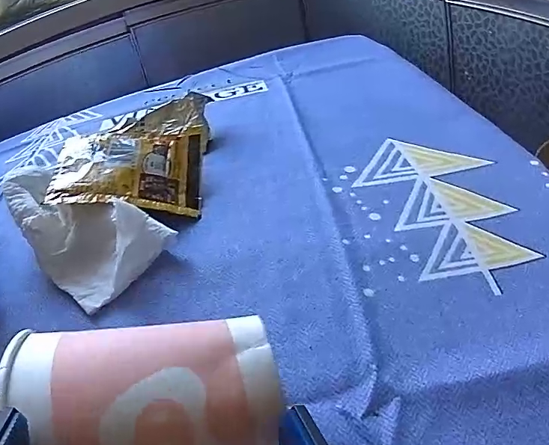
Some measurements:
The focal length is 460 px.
The real-world distance between pixel (333, 176) and pixel (184, 360) is approximately 19 centimeters.
In camera coordinates, pixel (36, 6) has a depth of 96 centimeters.
In the depth comparison of pixel (333, 176) and pixel (184, 360), the closer one is pixel (184, 360).
Pixel (229, 305) appears at a camera distance of 21 centimeters.
From the camera's viewpoint, the farther of pixel (108, 267) and pixel (330, 417) is pixel (108, 267).
Along the camera's viewing axis, pixel (46, 428) is 10 centimeters out.
